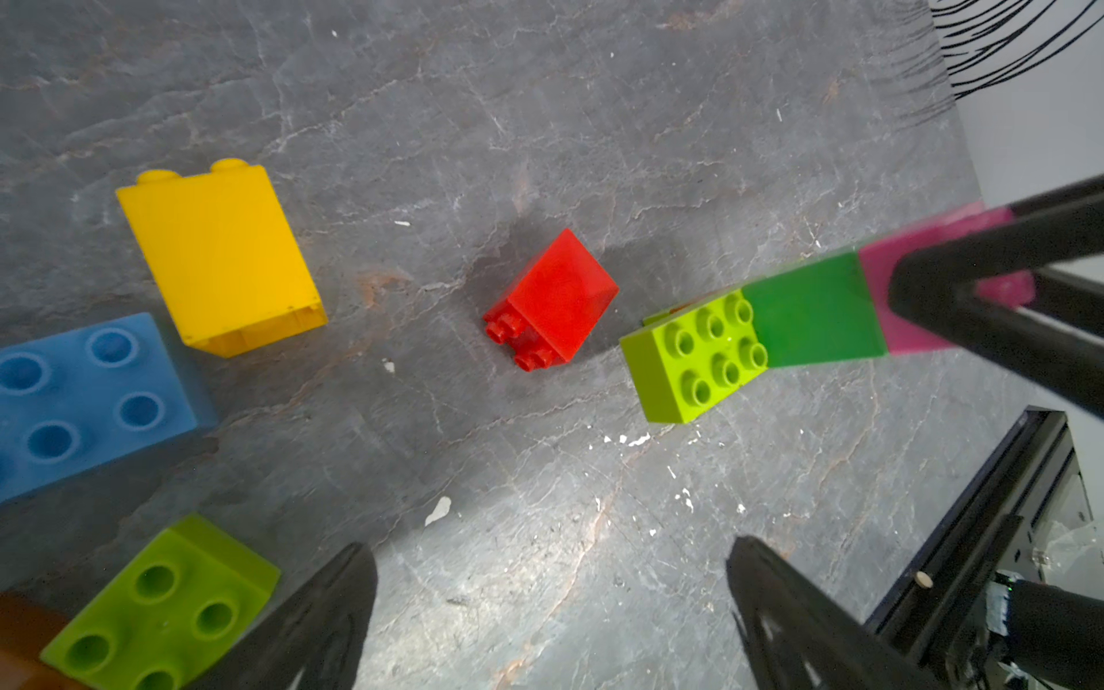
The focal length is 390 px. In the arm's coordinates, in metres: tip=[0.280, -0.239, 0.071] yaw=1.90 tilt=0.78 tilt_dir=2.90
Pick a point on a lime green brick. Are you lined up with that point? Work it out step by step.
Lime green brick: pixel (696, 355)
Where the gripper would land, going straight down: (471, 511)
Gap right in the image ≈ 0.058 m
Gap up in the image ≈ 0.053 m
Image right, in the arm's axes = (cos(yaw), sin(yaw)) = (cos(1.90), sin(1.90)) = (-0.323, 0.946)
Image up, in the arm's axes = (-sin(yaw), cos(yaw)) = (-0.946, -0.323)
Move = gap right · image right + gap up · image up = 0.058 · (-0.323, 0.946) + 0.053 · (-0.946, -0.323) = (-0.069, 0.038) m
Target = tip + move = (0.280, -0.239) + (-0.069, 0.038) = (0.211, -0.201) m
Length of the move = √((-0.069)² + 0.038²) = 0.079 m
Lined up (within 0.02 m)? 0.079 ≥ 0.02, so no
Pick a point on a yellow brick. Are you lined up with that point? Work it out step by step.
Yellow brick: pixel (209, 223)
Where the gripper would land, going straight down: (471, 511)
Gap right in the image ≈ -0.082 m
Gap up in the image ≈ 0.080 m
Image right, in the arm's axes = (cos(yaw), sin(yaw)) = (cos(1.90), sin(1.90)) = (-0.323, 0.946)
Image up, in the arm's axes = (-sin(yaw), cos(yaw)) = (-0.946, -0.323)
Move = gap right · image right + gap up · image up = -0.082 · (-0.323, 0.946) + 0.080 · (-0.946, -0.323) = (-0.049, -0.103) m
Target = tip + move = (0.280, -0.239) + (-0.049, -0.103) = (0.231, -0.342) m
Length of the move = √((-0.049)² + (-0.103)²) = 0.114 m
Lined up (within 0.02 m)? 0.114 ≥ 0.02, so no
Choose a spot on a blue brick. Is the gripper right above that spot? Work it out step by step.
Blue brick: pixel (101, 389)
Where the gripper would land, going straight down: (471, 511)
Gap right in the image ≈ -0.100 m
Gap up in the image ≈ 0.041 m
Image right, in the arm's axes = (cos(yaw), sin(yaw)) = (cos(1.90), sin(1.90)) = (-0.323, 0.946)
Image up, in the arm's axes = (-sin(yaw), cos(yaw)) = (-0.946, -0.323)
Move = gap right · image right + gap up · image up = -0.100 · (-0.323, 0.946) + 0.041 · (-0.946, -0.323) = (-0.006, -0.108) m
Target = tip + move = (0.280, -0.239) + (-0.006, -0.108) = (0.274, -0.347) m
Length of the move = √((-0.006)² + (-0.108)²) = 0.108 m
Lined up (within 0.02 m)? 0.108 ≥ 0.02, so no
